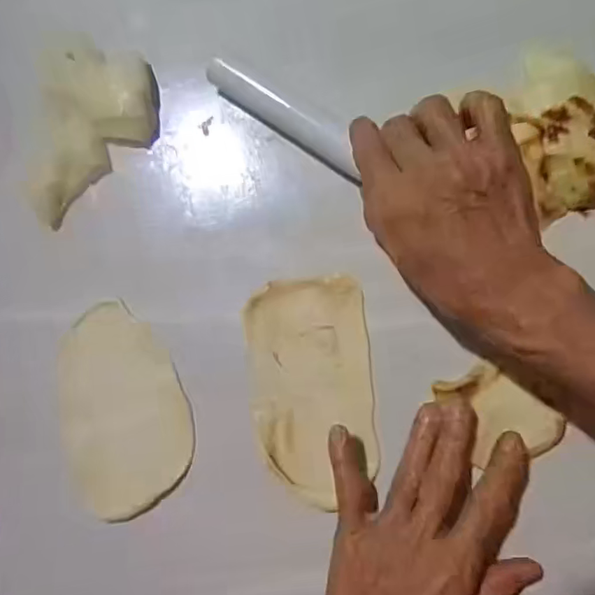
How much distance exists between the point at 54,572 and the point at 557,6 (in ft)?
1.860

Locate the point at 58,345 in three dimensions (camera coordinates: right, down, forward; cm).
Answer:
(-16.4, 3.2, 37.2)

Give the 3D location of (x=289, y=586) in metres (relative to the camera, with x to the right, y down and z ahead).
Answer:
(-0.007, 0.227, 0.433)

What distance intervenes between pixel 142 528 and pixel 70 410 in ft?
0.395

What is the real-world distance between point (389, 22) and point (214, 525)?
454 mm

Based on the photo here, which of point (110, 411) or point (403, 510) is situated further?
point (110, 411)

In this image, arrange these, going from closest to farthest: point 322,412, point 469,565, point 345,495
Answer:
1. point 469,565
2. point 345,495
3. point 322,412

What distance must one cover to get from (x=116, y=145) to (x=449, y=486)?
0.315m

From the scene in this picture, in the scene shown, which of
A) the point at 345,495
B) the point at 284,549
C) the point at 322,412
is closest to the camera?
the point at 345,495

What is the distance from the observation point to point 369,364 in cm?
36.4

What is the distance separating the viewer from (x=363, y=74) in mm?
503

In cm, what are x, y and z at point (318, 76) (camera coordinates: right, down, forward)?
(1.9, -20.5, 50.4)

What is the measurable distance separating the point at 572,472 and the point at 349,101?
0.358 m

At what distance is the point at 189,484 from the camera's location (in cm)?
44.0

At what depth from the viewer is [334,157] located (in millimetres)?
368

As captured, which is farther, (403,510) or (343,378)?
(343,378)

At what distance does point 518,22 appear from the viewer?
0.442 metres

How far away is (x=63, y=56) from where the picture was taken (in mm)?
379

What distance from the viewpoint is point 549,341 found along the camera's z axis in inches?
10.62

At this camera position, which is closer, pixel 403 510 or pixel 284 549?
pixel 403 510

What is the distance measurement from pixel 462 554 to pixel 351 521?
0.063m

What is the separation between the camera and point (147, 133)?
1.275 ft

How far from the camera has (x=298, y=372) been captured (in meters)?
0.366
